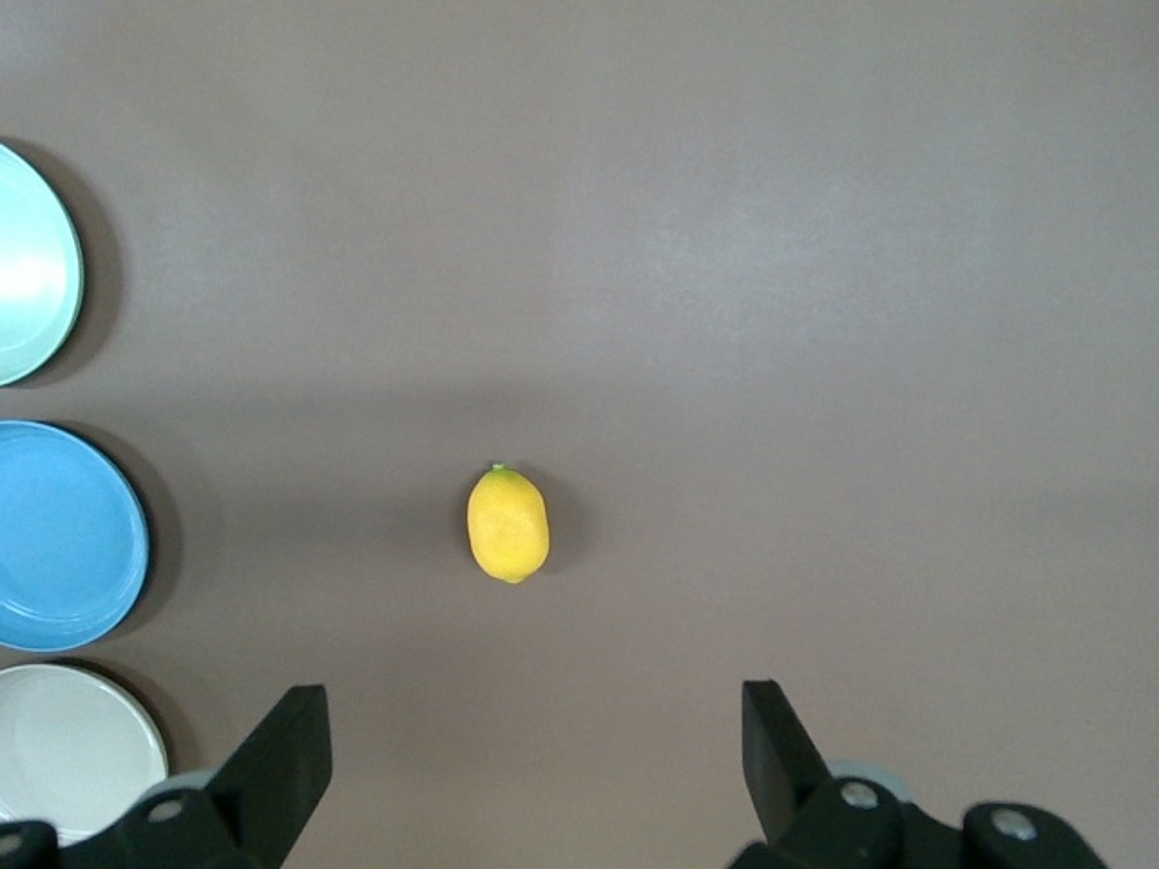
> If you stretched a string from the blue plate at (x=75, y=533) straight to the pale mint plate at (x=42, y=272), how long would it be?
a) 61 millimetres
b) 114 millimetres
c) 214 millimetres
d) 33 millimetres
c)
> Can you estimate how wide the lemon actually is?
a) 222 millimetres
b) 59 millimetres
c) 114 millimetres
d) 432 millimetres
b)
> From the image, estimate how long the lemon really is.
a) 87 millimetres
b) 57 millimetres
a)
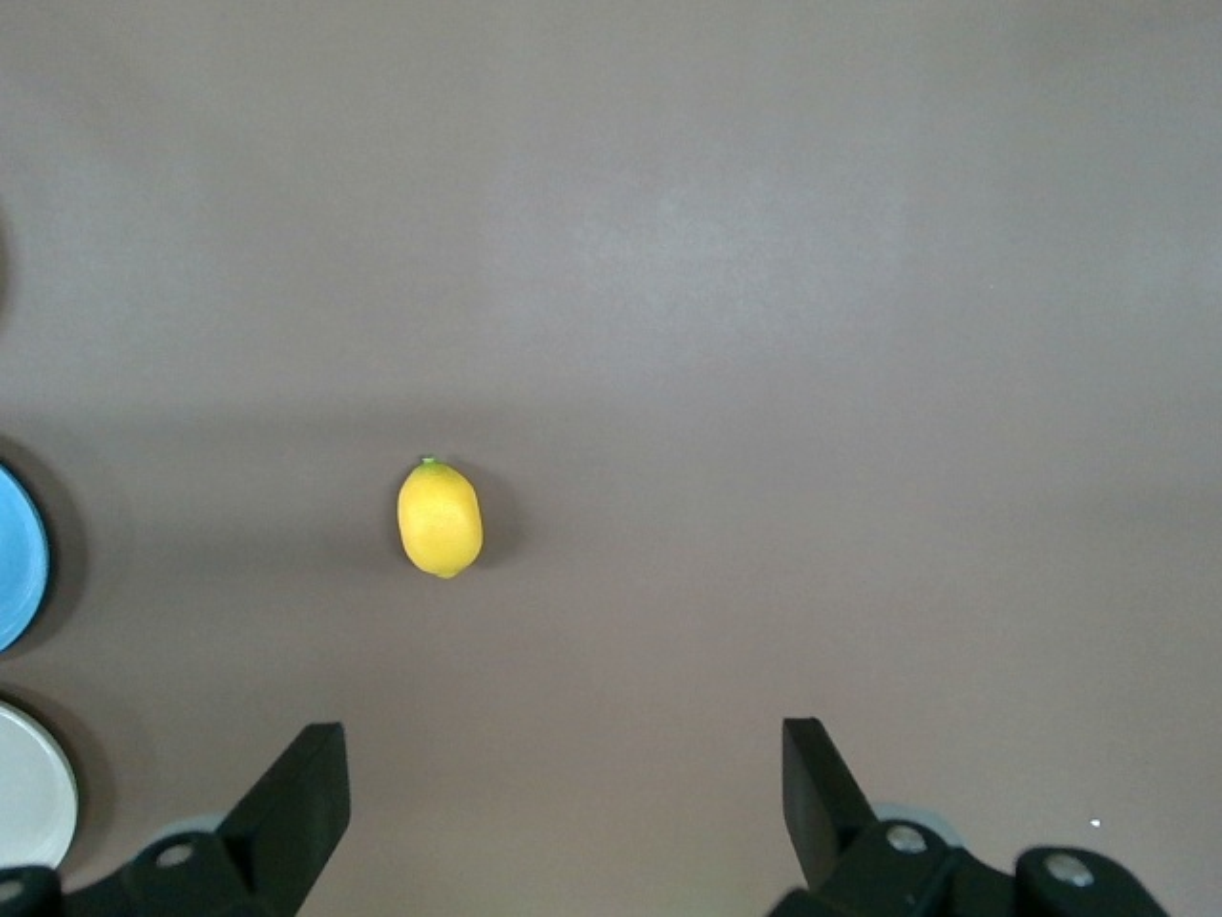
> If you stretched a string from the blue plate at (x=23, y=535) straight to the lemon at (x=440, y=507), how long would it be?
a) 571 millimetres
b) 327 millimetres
b)
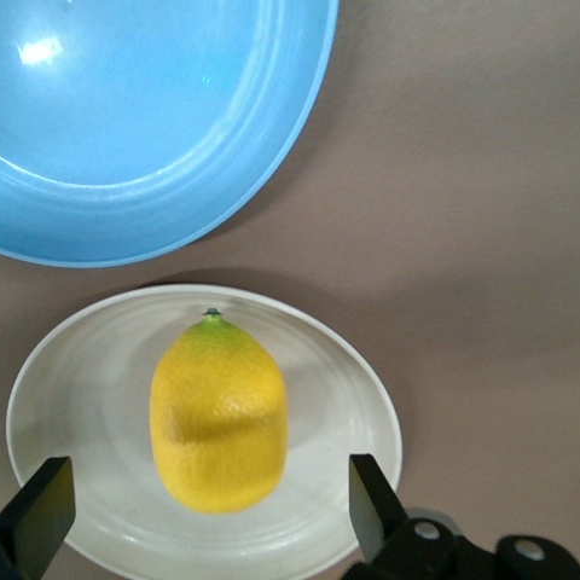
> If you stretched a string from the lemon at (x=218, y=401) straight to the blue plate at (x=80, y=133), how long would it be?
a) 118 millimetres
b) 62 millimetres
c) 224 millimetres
a)
